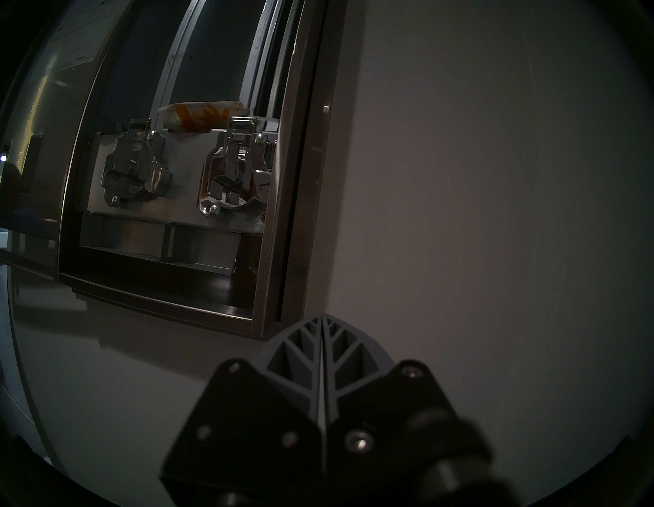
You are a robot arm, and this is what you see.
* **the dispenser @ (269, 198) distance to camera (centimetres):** 21.8
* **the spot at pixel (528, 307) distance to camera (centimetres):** 25.2
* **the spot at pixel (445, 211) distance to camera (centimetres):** 25.8
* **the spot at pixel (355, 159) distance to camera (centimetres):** 26.4
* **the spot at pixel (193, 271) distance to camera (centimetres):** 23.6
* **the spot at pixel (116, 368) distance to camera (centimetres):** 29.7
